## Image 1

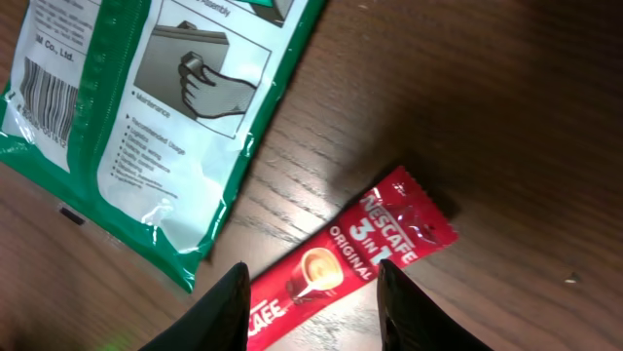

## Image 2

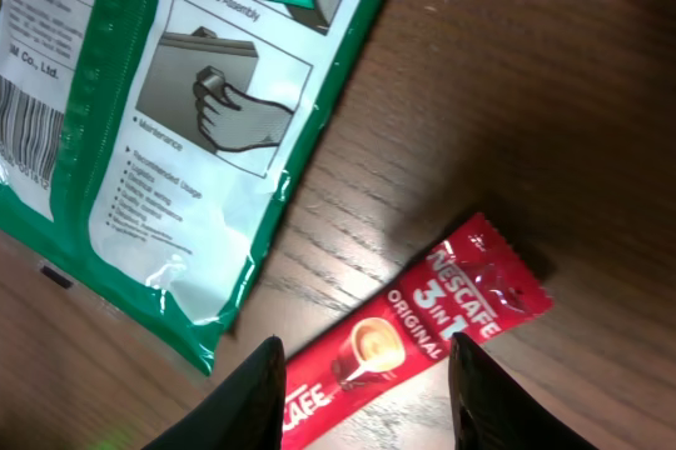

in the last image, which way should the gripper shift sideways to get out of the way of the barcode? right
